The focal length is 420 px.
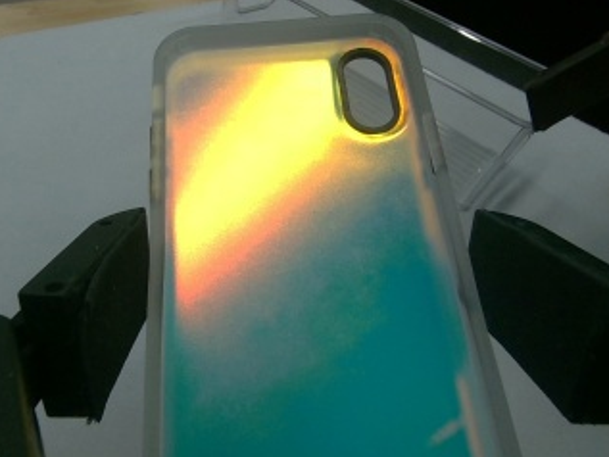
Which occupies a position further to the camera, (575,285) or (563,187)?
(563,187)

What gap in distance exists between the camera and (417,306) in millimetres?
86

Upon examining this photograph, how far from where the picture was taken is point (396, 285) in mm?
87

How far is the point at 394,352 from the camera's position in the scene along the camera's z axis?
8.2 cm

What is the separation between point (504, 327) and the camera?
93 mm

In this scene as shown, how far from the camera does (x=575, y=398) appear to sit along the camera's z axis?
0.255 feet

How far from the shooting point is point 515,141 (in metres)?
0.294

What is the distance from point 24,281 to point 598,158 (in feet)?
1.497

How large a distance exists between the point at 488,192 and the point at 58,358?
0.317 meters

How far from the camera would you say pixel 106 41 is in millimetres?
336

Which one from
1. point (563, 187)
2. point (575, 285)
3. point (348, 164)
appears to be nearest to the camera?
point (575, 285)

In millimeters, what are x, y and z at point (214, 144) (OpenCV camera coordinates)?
(-21, -20, 96)

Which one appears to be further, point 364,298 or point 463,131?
point 463,131

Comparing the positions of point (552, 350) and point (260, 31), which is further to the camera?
point (260, 31)

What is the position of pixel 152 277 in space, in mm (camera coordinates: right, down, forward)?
(-32, 10, 84)

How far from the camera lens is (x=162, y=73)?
10.3 centimetres

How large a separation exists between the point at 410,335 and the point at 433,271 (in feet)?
0.046

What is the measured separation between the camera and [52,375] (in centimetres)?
6.6

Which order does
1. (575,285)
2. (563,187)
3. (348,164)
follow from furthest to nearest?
(563,187)
(348,164)
(575,285)

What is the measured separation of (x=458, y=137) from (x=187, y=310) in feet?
1.086

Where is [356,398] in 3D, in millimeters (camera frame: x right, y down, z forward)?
(9, 32, 79)

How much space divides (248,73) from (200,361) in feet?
0.229

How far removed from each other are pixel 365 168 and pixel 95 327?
2.54 inches
